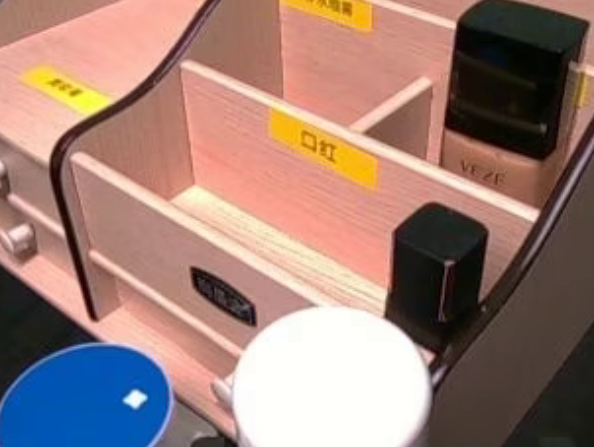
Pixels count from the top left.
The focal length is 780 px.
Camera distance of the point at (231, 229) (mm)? 323
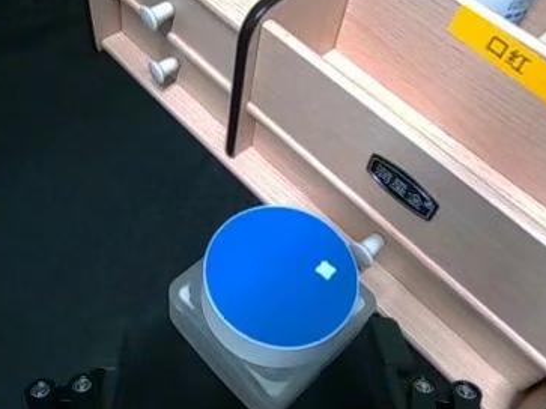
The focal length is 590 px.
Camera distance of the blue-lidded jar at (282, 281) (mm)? 203
